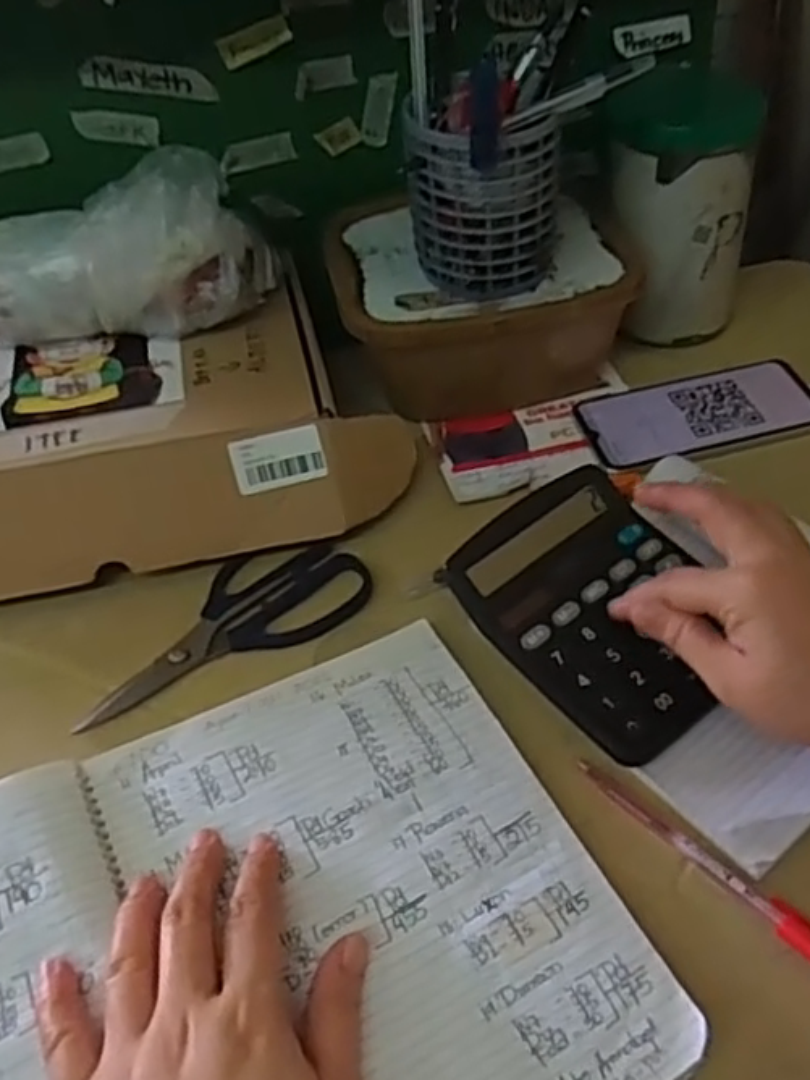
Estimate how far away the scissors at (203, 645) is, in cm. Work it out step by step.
Edge pixels: (77, 723), (363, 607)
True size parallel to the image plane ~ 16.8 cm
Size in the image = sqrt((363 - 77)**2 + (723 - 607)**2) = 309 px
Focal length ~ 930 px
Distance = focal length * true size / size in the image = 930 * 16.8 / 309 = 50.6 cm
